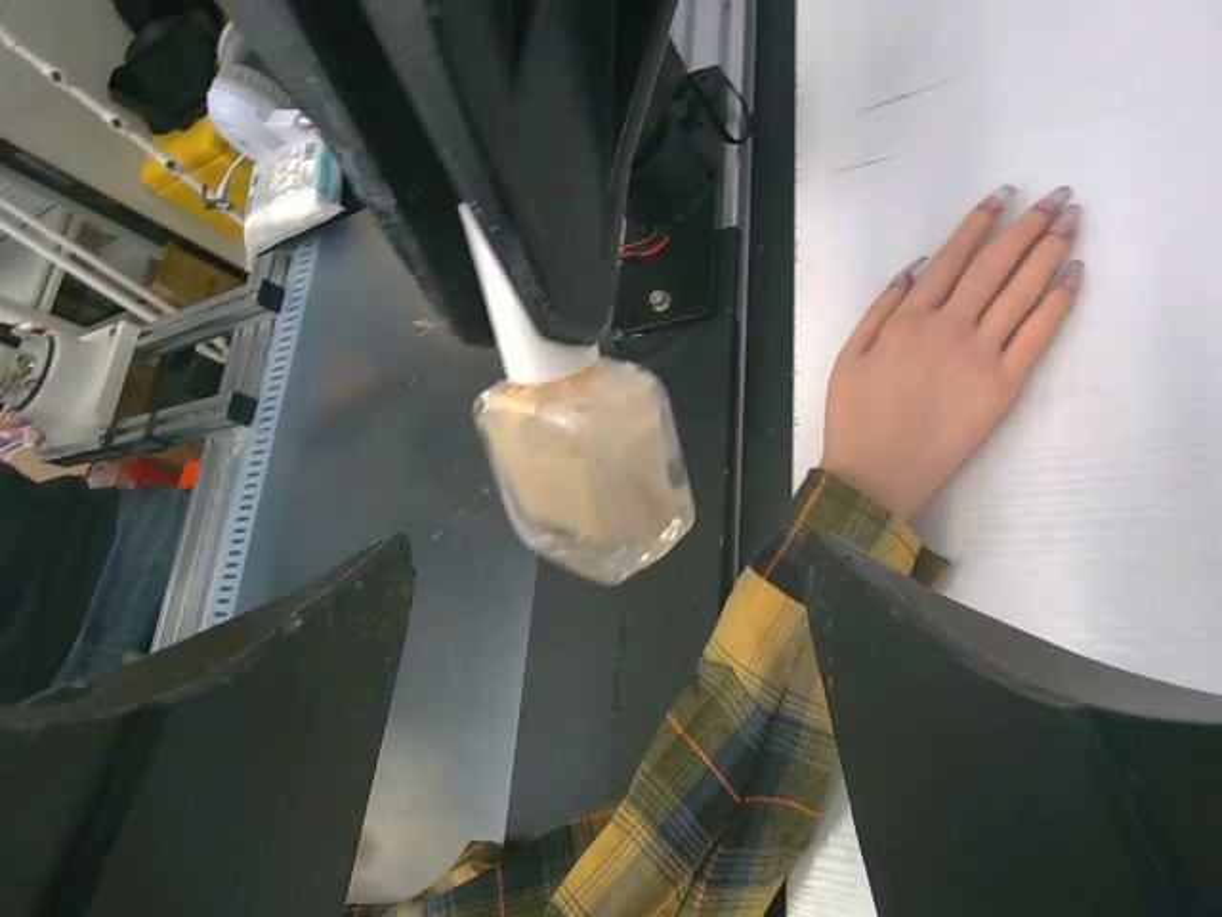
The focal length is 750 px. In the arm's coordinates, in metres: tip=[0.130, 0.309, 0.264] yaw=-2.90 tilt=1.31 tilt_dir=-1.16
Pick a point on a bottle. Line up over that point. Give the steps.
Bottle: pixel (583, 474)
Where the gripper would land: (606, 555)
Gap right in the picture ~ 0.013 m, after correcting for the viewing angle (in raw pixels, the point is left of the landing spot)
Gap up in the picture ~ 0.006 m
Picture right, in the arm's axes = (cos(yaw), sin(yaw)) = (cos(-2.90), sin(-2.90)) = (-0.971, -0.239)
Picture up, in the arm's axes = (-sin(yaw), cos(yaw)) = (0.239, -0.971)
Move = gap right * picture right + gap up * picture up = 0.013 * (-0.971, -0.239) + 0.006 * (0.239, -0.971) = (-0.011, -0.009) m
New position = tip + move = (0.130, 0.309) + (-0.011, -0.009) = (0.119, 0.300) m
Length of the move = sqrt((-0.011)**2 + (-0.009)**2) = 0.014 m
Lined up to begin with (within 0.02 m)? 0.014 < 0.02, so yes
